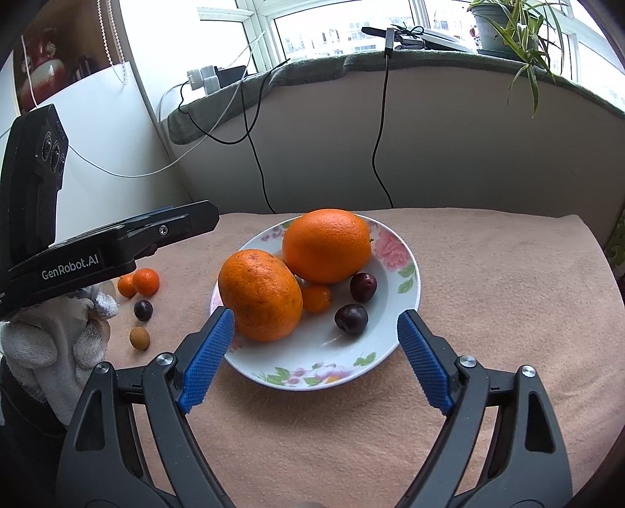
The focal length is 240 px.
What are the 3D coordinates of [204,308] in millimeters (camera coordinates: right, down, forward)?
(-119, 67, 237)

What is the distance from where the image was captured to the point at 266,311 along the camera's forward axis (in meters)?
0.145

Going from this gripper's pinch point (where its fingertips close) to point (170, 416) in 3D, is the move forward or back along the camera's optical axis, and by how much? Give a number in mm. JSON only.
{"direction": "back", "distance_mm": 86}

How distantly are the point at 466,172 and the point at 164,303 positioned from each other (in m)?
0.495

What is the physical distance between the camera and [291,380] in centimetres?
13.7

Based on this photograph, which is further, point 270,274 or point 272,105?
point 272,105

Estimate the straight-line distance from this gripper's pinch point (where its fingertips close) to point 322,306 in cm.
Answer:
6.2

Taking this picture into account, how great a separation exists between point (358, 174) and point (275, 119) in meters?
0.173

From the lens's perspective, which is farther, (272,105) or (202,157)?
(202,157)

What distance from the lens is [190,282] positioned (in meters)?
0.271

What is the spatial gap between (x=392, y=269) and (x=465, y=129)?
0.926 ft

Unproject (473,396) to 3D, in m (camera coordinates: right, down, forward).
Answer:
(0.048, 0.045, 0.050)

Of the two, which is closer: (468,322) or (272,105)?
(468,322)

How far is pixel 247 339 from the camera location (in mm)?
178

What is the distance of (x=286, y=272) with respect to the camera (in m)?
0.165

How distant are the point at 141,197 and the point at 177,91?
0.294 metres

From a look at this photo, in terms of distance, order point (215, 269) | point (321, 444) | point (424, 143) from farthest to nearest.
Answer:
point (424, 143) > point (215, 269) > point (321, 444)

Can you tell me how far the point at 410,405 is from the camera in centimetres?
12.8

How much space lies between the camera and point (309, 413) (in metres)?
0.140

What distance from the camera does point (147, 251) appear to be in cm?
9.5

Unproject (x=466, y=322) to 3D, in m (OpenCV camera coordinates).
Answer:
(0.123, 0.061, 0.158)

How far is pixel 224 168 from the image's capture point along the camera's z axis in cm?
47.6

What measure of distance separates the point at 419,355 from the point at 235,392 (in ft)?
0.499

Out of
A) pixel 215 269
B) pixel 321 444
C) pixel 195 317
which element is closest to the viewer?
pixel 321 444

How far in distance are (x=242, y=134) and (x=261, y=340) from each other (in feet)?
1.250

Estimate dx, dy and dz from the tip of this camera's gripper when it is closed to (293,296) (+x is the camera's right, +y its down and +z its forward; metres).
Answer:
(-0.014, -0.003, 0.029)

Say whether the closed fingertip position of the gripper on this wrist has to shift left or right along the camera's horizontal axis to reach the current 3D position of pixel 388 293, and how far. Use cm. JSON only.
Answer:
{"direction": "right", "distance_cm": 5.7}
